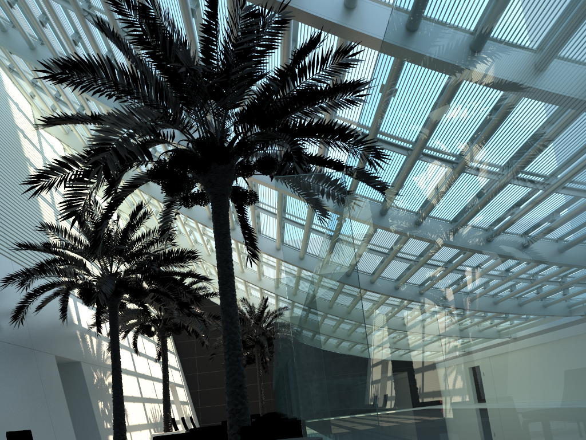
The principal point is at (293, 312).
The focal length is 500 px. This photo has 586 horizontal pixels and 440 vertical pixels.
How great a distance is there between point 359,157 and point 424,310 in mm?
1344

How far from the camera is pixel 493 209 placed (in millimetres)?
1426

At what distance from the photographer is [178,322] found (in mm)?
17996

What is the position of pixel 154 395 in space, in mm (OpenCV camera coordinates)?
(-6897, 4103, 24796)

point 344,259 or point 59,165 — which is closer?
point 344,259

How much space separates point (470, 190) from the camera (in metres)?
1.56

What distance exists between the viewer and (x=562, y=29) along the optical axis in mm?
1044

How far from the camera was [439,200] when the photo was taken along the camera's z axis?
1.83 meters

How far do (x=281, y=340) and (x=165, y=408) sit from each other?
1269 centimetres

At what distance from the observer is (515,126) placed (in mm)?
1265

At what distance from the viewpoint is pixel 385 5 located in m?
7.32

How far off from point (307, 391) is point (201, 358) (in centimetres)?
3441

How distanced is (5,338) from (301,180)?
1056cm

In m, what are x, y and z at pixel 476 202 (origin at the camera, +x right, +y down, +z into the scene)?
(0.56, -0.34, 1.53)

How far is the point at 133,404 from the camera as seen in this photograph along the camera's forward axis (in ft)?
67.2

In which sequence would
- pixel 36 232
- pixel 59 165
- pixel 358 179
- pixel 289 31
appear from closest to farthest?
pixel 358 179 < pixel 59 165 < pixel 289 31 < pixel 36 232

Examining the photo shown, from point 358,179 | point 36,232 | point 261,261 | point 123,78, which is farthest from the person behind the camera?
point 261,261

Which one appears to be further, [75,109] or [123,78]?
[75,109]

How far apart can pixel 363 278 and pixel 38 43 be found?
576 inches

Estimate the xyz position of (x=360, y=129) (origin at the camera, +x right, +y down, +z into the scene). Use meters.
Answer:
(0.40, -1.08, 2.95)

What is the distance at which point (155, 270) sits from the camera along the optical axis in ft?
36.5

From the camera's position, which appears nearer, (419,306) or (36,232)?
(419,306)

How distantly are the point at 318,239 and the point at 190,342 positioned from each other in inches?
1361
